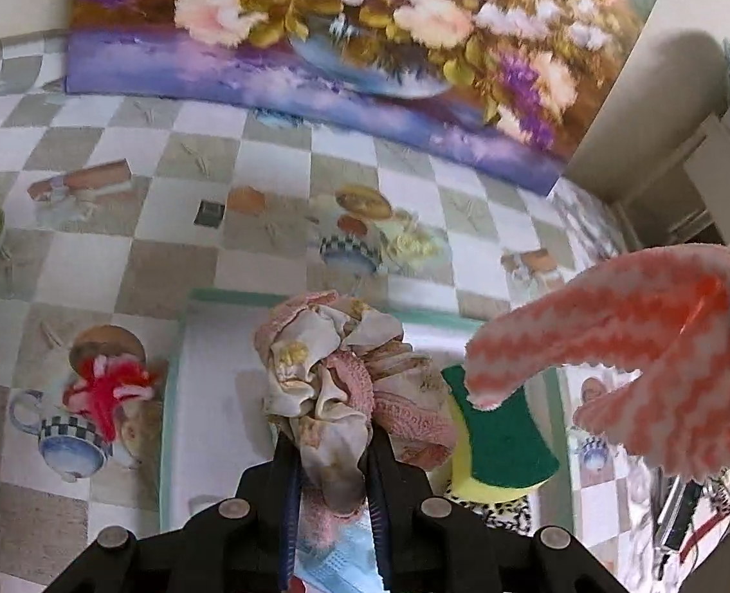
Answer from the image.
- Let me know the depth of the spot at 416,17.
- 31.3cm.
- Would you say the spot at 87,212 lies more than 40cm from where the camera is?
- No.
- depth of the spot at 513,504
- 23.2cm.
